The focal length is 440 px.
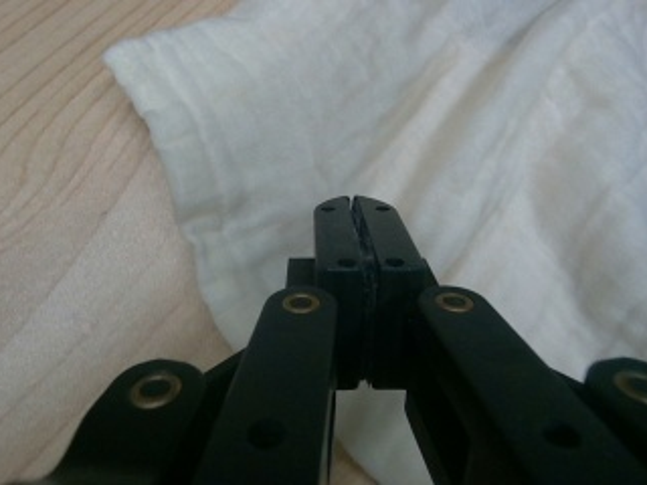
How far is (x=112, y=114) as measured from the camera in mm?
117

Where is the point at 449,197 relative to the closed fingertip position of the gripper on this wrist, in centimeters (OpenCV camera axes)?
(2.5, -1.4, 0.7)

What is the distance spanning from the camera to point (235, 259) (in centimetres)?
11.0

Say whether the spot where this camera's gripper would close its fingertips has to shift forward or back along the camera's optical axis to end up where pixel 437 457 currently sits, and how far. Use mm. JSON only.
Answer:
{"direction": "back", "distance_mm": 40}

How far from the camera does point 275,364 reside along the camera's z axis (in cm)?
6.2

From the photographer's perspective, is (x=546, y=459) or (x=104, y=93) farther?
(x=104, y=93)

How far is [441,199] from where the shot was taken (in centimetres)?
11.8

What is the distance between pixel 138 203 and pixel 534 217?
0.105 metres

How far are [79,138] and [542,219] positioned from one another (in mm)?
126

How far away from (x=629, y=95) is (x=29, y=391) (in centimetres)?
18.1

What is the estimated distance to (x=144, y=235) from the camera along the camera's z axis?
0.109 m

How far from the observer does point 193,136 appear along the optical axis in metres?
0.115

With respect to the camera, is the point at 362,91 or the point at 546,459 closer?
the point at 546,459

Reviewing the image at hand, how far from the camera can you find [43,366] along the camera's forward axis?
0.326ft

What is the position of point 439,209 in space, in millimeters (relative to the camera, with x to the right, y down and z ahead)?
(31, -9, 117)

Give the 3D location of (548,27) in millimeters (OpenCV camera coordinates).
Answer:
(71, -68, 137)

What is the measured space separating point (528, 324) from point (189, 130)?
0.101 meters

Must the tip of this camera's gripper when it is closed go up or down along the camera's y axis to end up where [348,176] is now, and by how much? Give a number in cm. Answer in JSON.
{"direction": "up", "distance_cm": 2.0}

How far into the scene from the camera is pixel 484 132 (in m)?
0.125

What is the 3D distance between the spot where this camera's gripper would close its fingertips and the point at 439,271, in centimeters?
2.2

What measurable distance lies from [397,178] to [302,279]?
0.147 ft

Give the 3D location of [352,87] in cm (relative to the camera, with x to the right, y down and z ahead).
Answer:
(0.8, -4.4, 12.5)

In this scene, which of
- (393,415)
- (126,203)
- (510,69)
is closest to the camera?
(393,415)

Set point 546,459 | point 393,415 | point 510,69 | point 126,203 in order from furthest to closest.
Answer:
1. point 510,69
2. point 126,203
3. point 393,415
4. point 546,459

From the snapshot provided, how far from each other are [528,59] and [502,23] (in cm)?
1.5

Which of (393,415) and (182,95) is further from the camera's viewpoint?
(182,95)

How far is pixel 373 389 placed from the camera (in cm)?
8.9
